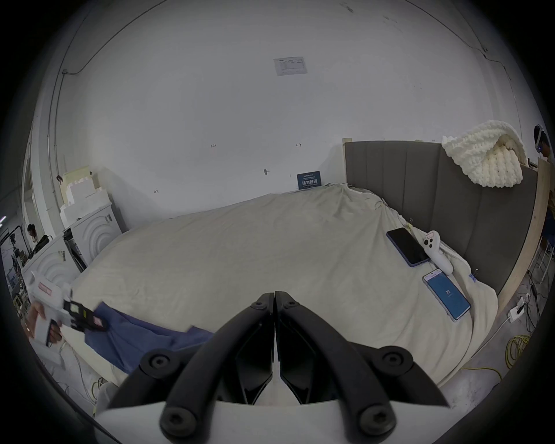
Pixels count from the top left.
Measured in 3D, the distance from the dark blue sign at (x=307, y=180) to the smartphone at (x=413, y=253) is 95 cm.
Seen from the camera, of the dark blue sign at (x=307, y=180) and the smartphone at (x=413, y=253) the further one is the dark blue sign.
